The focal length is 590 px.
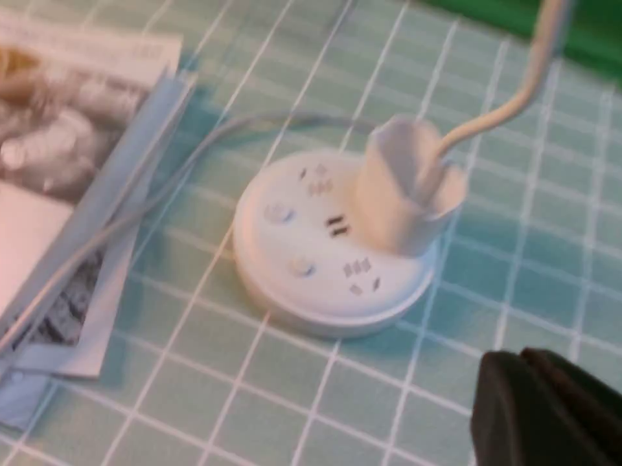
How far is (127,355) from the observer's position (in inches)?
13.48

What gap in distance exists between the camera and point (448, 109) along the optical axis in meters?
0.483

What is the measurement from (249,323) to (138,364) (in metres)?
0.069

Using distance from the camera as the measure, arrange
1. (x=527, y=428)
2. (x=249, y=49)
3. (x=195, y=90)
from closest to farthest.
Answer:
1. (x=527, y=428)
2. (x=195, y=90)
3. (x=249, y=49)

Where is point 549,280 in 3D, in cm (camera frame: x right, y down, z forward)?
(16.3, 3.3, 40.9)

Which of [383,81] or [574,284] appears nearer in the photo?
[574,284]

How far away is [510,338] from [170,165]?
25.9cm

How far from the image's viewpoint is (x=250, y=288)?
1.195ft

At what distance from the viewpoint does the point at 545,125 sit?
0.487m

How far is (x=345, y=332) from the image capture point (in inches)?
13.96

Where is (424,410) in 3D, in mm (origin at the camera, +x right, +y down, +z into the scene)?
(67, 106, 350)

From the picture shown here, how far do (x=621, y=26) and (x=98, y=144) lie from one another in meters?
0.432

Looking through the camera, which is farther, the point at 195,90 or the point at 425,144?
the point at 195,90

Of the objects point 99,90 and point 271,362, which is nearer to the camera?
point 271,362

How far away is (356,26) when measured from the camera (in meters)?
0.522

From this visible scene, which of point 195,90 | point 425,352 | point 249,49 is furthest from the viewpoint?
point 249,49

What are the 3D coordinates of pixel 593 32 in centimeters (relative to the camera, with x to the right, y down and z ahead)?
(24.2, -17.2, 51.6)

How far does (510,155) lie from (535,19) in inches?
5.78

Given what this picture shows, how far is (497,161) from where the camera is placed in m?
0.460

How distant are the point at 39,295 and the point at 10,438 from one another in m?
0.078

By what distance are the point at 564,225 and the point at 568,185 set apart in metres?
0.039

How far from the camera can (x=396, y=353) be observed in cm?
36.6

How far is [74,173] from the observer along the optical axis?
0.361m
